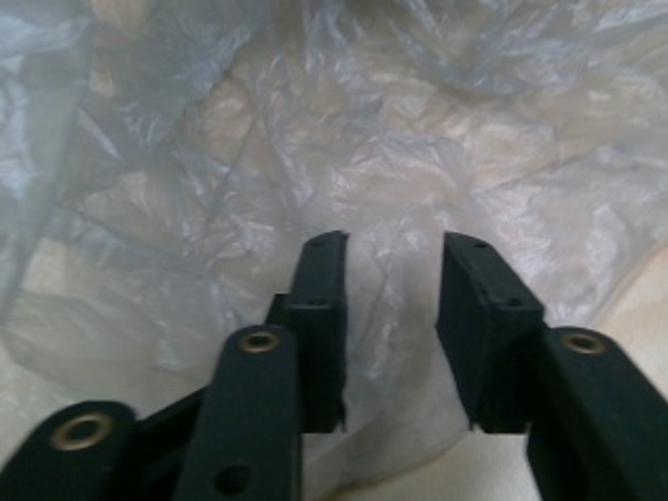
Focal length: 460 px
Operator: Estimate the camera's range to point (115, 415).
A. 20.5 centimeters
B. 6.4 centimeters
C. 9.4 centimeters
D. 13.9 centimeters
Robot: B.
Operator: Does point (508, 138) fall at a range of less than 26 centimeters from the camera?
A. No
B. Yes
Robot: B.
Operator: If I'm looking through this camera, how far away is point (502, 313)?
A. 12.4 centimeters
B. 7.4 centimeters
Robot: B.
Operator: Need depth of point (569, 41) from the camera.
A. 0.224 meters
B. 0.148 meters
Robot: B.
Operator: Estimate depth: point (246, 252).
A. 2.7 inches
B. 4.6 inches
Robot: B.
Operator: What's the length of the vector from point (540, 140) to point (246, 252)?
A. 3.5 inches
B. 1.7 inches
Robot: A.
